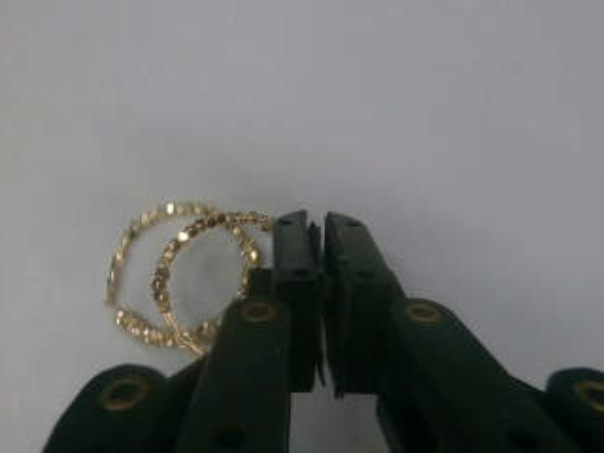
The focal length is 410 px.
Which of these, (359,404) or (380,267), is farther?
(359,404)

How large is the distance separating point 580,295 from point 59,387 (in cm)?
14.8

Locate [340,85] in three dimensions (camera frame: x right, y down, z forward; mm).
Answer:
(14, -53, 157)

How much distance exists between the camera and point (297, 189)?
0.135 metres

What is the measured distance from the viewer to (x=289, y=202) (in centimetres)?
13.2

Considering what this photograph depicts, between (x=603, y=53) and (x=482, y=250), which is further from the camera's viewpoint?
(x=603, y=53)

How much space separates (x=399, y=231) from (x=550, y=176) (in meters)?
0.059

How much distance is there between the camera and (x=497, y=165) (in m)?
0.145

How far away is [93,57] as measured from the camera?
154 mm

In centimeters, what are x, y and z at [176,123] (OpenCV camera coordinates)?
(-4.5, -3.7, 14.3)

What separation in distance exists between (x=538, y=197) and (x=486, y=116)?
1.41 inches

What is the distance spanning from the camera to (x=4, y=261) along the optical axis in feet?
0.378

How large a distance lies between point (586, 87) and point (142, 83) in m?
0.171

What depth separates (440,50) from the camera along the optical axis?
6.69 inches

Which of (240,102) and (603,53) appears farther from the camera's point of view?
(603,53)

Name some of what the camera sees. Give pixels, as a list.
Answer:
- gold rings (182, 274)

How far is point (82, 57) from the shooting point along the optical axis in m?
0.154

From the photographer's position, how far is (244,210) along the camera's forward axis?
0.425ft
